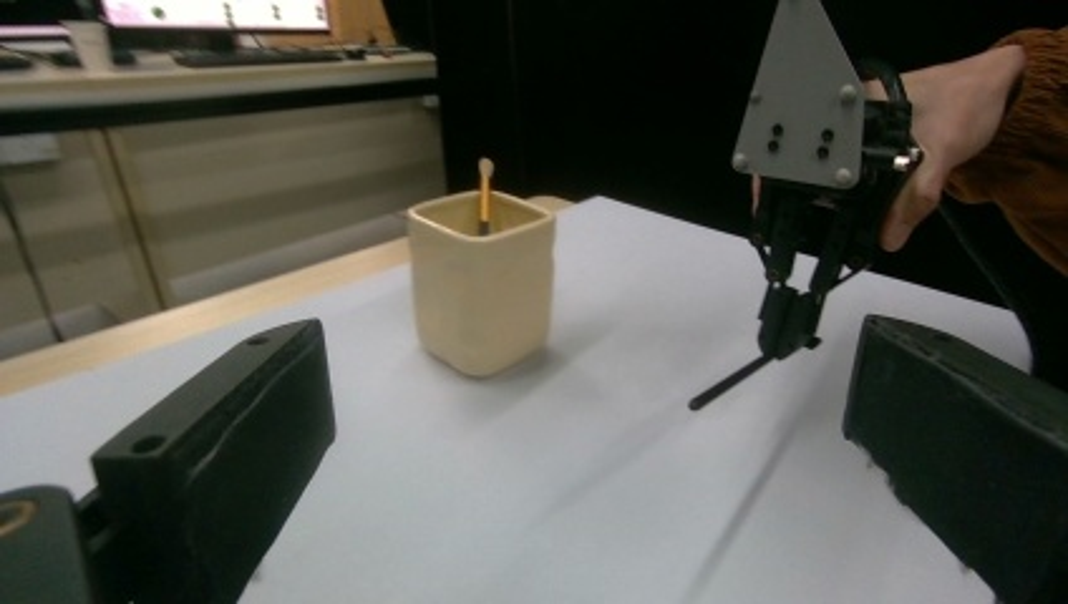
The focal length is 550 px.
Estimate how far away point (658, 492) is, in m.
0.303
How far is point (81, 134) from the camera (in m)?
1.153
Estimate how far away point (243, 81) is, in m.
1.318
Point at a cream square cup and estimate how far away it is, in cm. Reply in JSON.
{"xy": [479, 273], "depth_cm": 34.1}
